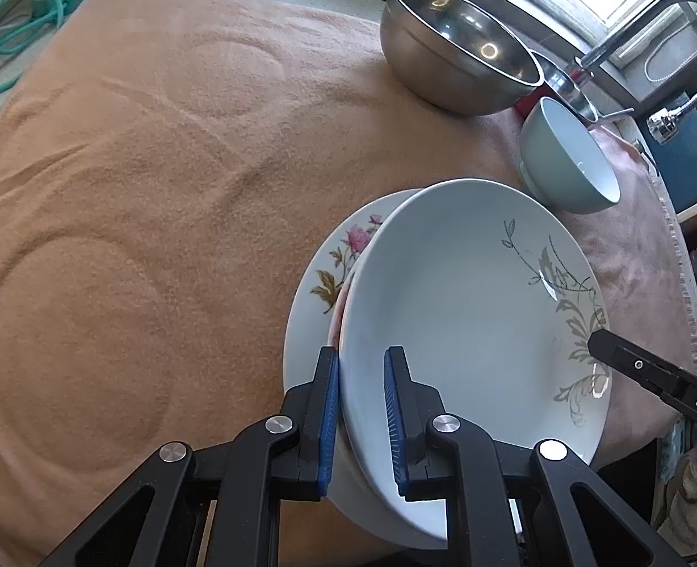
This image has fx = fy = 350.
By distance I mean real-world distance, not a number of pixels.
- Work out how far pixel [210, 424] is from pixel [427, 376]. Roughly is fine. Write numbers in words.
- ten centimetres
- Can you tell if pixel [616, 45] is closer to the camera than pixel [289, 132]? Reply YES or NO.
- NO
- Estimate the camera's range to pixel [210, 424]. Roughly is fine. Write numbers in words.
- fourteen centimetres
